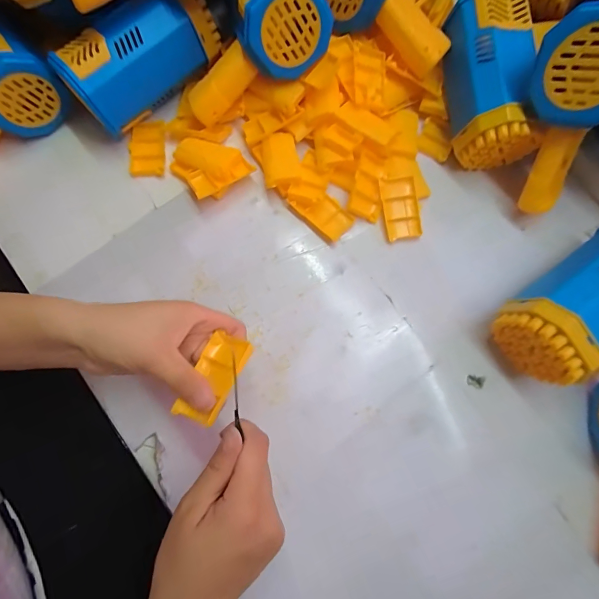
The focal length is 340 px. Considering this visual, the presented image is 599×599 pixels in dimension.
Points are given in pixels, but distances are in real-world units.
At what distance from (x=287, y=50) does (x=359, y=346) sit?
0.29 metres

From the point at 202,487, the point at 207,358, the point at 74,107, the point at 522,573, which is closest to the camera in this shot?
the point at 202,487

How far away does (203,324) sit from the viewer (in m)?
0.26

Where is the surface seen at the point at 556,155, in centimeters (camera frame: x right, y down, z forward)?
(22.9, -12.8, 30.2)

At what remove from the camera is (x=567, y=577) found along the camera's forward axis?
0.906ft

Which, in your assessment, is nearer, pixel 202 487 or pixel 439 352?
pixel 202 487

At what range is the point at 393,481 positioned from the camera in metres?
0.29

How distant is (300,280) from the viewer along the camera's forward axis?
33.9cm

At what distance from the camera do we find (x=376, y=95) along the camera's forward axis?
0.35 metres

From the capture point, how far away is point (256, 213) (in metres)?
0.36

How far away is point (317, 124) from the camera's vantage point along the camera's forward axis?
35.2cm

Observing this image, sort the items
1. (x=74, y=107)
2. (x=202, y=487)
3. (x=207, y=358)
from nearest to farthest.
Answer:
(x=202, y=487) → (x=207, y=358) → (x=74, y=107)

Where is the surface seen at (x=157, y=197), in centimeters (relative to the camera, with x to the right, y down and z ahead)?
(-15.0, -10.7, 35.7)

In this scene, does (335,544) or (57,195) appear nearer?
(335,544)

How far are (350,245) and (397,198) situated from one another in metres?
0.07

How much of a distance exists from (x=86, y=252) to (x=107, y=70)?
17.1 centimetres

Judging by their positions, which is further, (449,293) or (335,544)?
(449,293)

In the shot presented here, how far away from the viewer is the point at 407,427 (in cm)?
30.4

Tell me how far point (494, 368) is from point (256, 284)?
238 millimetres

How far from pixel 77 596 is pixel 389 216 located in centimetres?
72.2

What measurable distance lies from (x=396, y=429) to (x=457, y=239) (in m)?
0.20

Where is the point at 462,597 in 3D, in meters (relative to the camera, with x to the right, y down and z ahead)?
(0.132, 0.243, 0.276)

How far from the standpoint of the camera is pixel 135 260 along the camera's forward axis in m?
0.34
